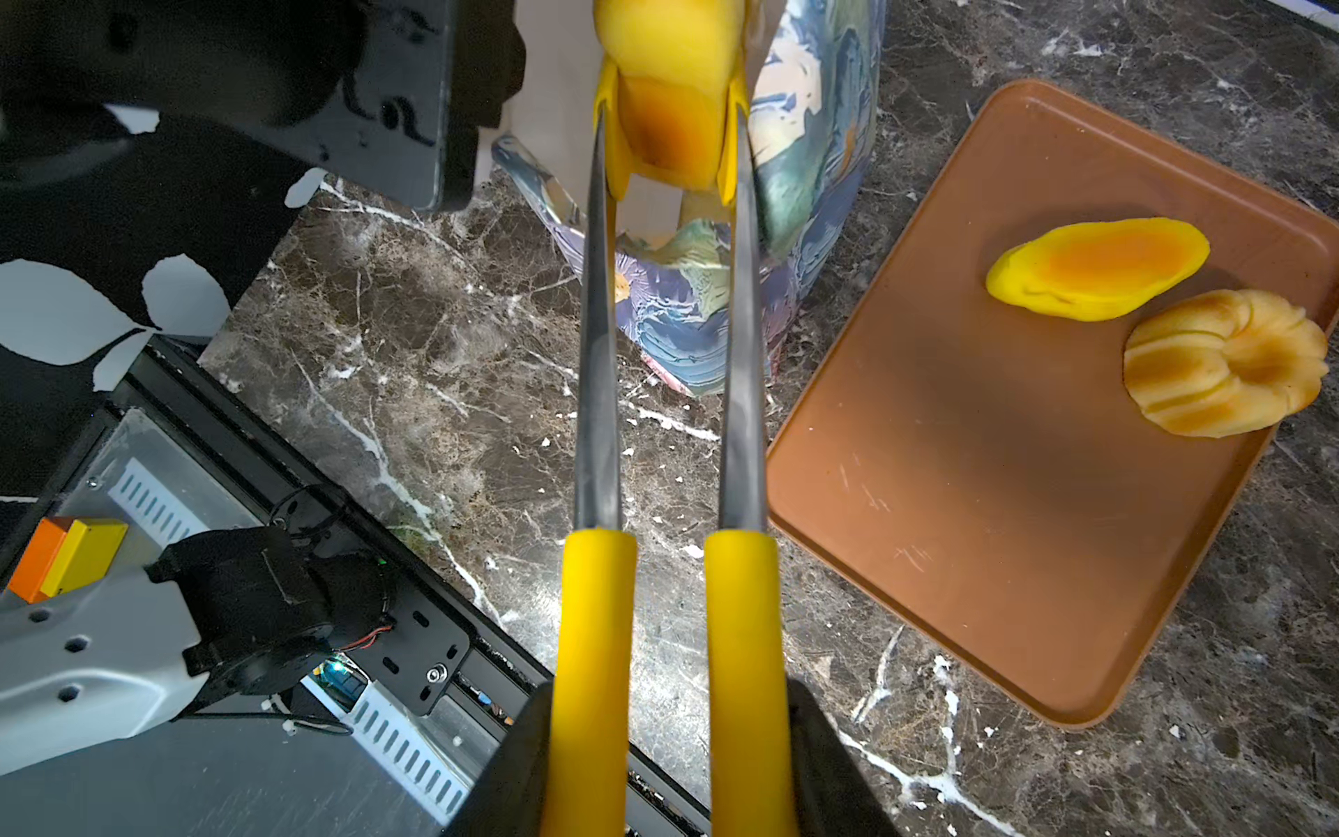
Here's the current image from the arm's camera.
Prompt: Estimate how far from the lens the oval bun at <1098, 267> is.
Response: 30.9 cm

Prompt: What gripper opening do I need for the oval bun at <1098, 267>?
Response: 6.2 cm

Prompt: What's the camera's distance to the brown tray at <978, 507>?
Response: 33.7 cm

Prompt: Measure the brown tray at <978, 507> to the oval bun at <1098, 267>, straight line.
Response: 16.6 cm

